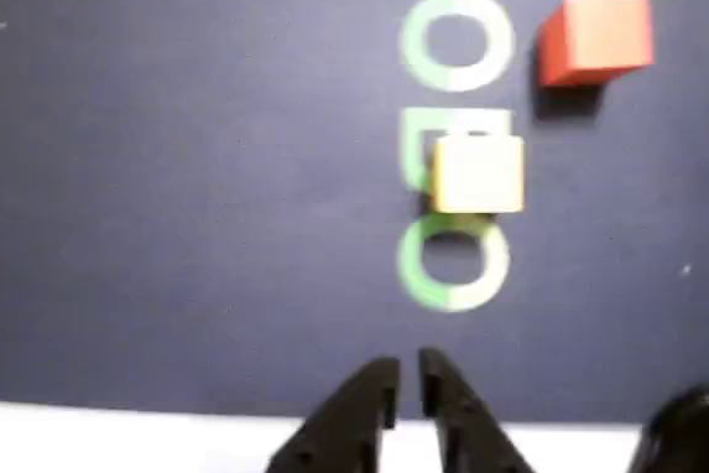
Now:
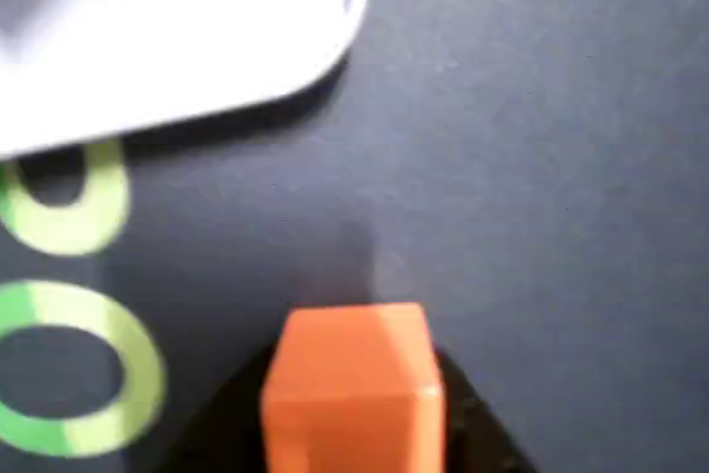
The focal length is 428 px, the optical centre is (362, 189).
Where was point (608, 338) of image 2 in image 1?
[703, 133]
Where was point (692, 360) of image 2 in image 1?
out of view
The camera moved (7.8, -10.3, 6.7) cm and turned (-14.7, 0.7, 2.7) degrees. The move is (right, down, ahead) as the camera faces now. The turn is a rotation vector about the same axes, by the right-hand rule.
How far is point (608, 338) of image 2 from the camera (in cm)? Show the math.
Same point in image 1: (703, 133)
Lens distortion: small
Without the rotation = (703, 133) rotated by (14.7, -0.7, -2.7) degrees = (714, -2)
Parallax in y = -2 - 338 = -340 px
Pixels from centre = -2 - 189 = -191 px
Depth = (focal length * move down - pixels from centre * move ahead) / parallax = (428 * (-10.3) - (-191) * 6.7) / (-340) = (-4408.4 - (-1279.7)) / (-340) = -3128.7 / (-340) = 9.2 cm
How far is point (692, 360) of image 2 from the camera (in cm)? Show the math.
Same point in image 1: out of view, so can't triangulate
Estimated depth ~ 9.6 cm
